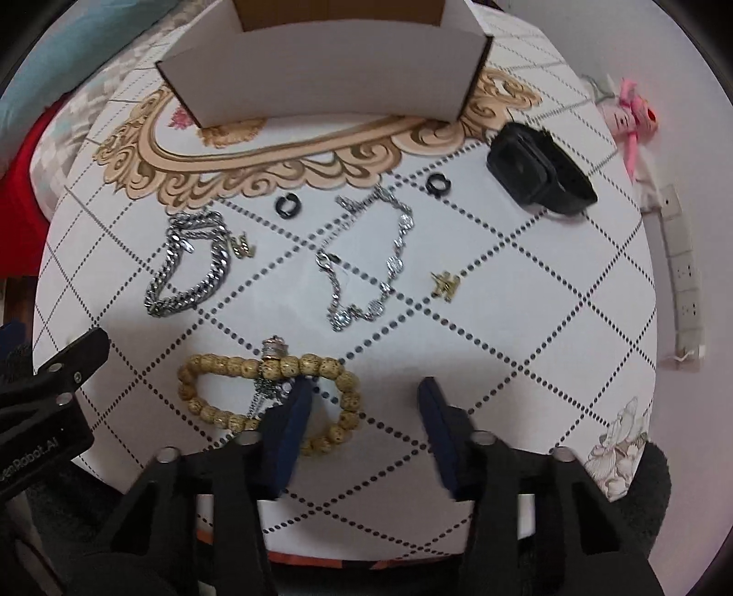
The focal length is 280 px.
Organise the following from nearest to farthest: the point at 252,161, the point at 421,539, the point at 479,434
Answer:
the point at 479,434, the point at 421,539, the point at 252,161

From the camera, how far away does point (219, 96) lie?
116 millimetres

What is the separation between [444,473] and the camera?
0.07m

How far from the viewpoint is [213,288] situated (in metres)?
0.13

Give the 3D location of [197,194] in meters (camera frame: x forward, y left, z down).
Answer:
(0.137, 0.100, -0.070)

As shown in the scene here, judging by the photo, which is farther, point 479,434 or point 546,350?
point 546,350

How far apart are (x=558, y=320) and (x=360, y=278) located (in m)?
0.11

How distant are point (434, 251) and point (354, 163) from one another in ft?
0.21

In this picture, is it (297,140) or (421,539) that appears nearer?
(421,539)

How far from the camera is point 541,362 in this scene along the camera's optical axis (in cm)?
12.6

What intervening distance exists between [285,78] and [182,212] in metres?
0.10

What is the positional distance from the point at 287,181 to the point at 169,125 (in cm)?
13.5

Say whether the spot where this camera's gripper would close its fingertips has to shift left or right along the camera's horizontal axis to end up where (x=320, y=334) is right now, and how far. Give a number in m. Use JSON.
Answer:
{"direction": "left", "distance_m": 0.021}

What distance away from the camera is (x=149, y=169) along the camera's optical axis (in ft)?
0.46

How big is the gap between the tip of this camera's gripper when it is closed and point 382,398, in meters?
0.009

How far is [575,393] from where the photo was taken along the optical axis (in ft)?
0.41

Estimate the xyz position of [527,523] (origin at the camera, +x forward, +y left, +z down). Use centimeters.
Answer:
(11.6, -10.1, 13.1)

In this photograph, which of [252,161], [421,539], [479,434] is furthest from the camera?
[252,161]

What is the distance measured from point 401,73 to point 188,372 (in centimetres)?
19.0

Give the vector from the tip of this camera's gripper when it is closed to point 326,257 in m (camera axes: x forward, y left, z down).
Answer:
(0.003, 0.019, -0.062)

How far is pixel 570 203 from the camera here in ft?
0.39

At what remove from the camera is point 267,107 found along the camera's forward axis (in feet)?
0.44

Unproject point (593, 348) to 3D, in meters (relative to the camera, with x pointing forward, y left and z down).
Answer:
(0.127, -0.137, 0.022)

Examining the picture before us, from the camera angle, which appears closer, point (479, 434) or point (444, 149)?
point (479, 434)

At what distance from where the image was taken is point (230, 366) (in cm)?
12.4

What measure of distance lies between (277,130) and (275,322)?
0.12 metres

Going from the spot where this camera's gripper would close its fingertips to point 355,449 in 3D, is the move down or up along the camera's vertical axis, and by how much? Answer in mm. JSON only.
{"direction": "down", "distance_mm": 28}
